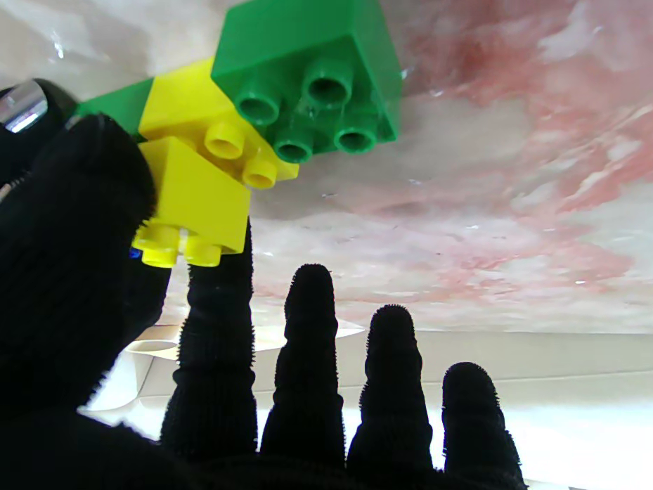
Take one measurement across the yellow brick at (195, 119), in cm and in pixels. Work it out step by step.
True span ≈ 3.8 cm
Edge pixels: (160, 75), (247, 184)
Span in the image = √((247 − 160)² + (184 − 75)²) = 139 px
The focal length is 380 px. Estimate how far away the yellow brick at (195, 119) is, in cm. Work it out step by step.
Distance from the camera = focal length × true span ÷ span in the image = 380 × 3.8 ÷ 139 = 10.4 cm
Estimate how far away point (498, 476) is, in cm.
11.1
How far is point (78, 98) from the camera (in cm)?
12.2
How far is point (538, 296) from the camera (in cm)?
26.1
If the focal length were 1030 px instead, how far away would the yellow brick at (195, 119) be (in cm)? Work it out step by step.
Distance from the camera = focal length × true span ÷ span in the image = 1030 × 3.8 ÷ 139 = 28.2 cm
